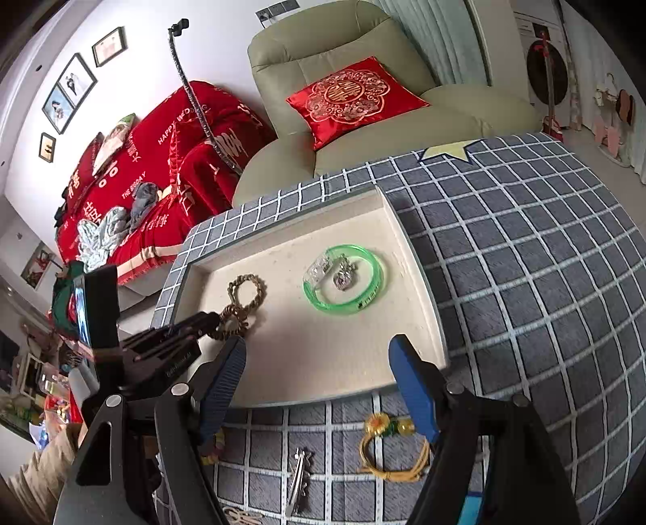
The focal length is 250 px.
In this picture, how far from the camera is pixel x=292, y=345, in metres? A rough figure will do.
Roughly 0.22 m.
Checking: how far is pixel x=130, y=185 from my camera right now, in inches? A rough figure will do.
Roughly 50 in.
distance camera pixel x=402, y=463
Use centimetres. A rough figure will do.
Roughly 13 cm.
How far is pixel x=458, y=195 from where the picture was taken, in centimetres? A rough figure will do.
Roughly 25 cm.
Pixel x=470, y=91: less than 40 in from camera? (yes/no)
Yes.
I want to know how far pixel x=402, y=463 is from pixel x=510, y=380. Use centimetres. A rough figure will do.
Roughly 10 cm.
